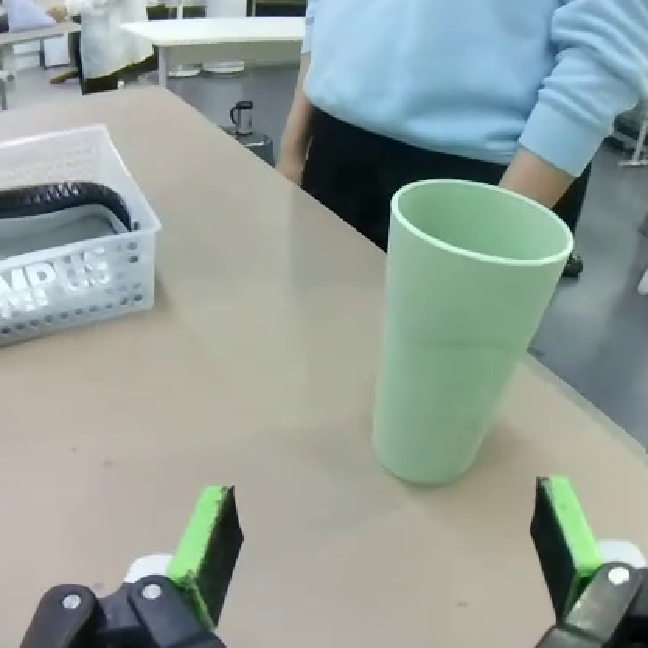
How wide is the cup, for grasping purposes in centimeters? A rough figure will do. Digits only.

7

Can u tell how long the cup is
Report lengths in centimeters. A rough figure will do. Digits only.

17

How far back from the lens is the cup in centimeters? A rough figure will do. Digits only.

25

